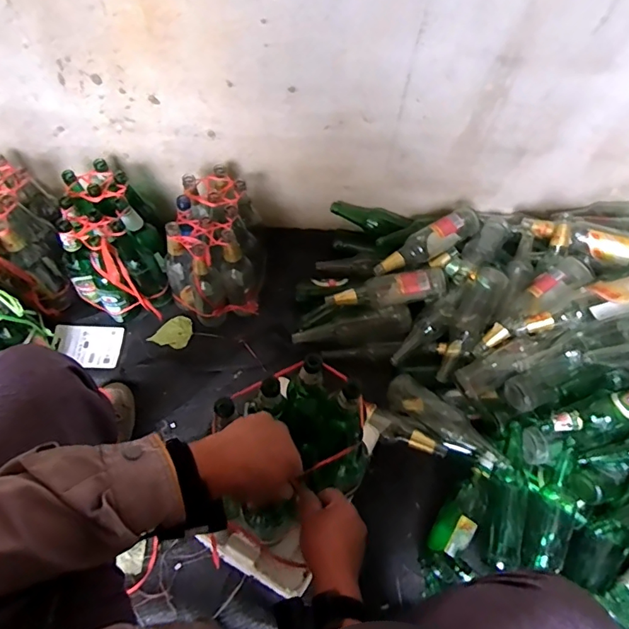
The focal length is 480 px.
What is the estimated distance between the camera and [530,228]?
1103 millimetres

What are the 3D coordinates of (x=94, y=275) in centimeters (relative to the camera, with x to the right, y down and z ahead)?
(-47.1, -8.3, 103.6)

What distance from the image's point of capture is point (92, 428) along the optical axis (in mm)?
528

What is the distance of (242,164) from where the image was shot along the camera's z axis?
3.594 feet

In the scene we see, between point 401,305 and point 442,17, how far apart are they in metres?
0.55

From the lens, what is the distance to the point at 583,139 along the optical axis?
1.03 m

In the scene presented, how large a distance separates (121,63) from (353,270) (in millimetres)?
634

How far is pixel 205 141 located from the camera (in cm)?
104.5

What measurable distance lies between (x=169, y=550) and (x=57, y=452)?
54.7 centimetres

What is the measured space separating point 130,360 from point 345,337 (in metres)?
0.48

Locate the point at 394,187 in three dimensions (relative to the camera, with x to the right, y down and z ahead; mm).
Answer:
(189, -299, 1140)

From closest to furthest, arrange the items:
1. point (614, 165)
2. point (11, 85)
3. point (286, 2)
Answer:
point (286, 2)
point (11, 85)
point (614, 165)

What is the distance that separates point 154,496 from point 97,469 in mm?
58

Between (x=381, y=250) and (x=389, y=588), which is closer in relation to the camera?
(x=389, y=588)

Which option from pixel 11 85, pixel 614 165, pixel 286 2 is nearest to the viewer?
pixel 286 2

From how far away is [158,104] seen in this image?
3.203 feet

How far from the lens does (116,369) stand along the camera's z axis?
107.4cm

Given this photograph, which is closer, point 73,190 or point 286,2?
point 286,2

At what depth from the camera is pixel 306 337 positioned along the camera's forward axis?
3.486 feet

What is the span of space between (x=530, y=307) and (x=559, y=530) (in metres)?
0.43

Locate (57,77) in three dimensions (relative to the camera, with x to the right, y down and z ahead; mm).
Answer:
(-487, -449, 916)

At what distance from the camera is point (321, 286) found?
1.15m
